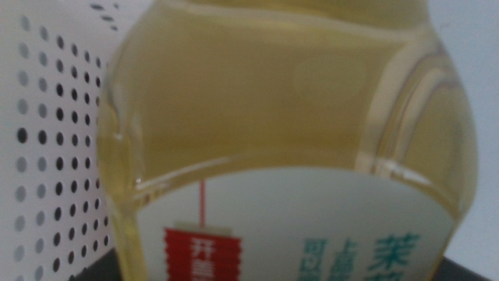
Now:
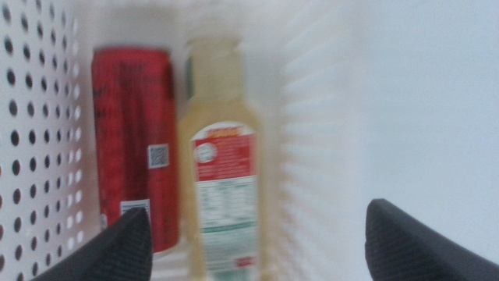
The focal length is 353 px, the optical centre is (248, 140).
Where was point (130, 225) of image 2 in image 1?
on the gripper
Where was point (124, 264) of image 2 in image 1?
on the gripper
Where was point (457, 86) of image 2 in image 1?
out of view
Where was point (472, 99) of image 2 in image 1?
out of view
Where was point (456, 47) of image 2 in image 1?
out of view
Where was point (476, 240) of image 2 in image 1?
out of view
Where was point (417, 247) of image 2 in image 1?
on the gripper
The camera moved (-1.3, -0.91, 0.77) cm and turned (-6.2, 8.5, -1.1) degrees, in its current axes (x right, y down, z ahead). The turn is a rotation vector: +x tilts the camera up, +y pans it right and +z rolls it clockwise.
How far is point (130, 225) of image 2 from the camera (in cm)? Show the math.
Match in image 1: it moves with the camera, so can't triangulate
Depth: about 10.2 cm
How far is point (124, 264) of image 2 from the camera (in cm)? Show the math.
Match in image 1: it moves with the camera, so can't triangulate
Depth: about 9.6 cm
